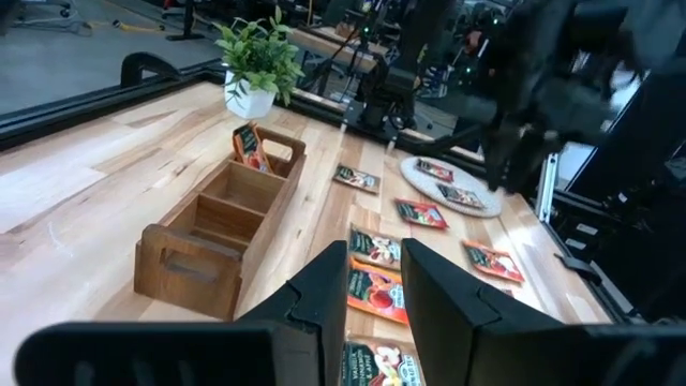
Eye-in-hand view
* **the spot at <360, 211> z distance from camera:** 48 cm
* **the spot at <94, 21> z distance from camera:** 342 cm
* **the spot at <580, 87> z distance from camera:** 34 cm
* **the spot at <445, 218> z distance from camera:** 54 cm
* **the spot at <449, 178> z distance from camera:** 67 cm
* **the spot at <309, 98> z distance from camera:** 81 cm
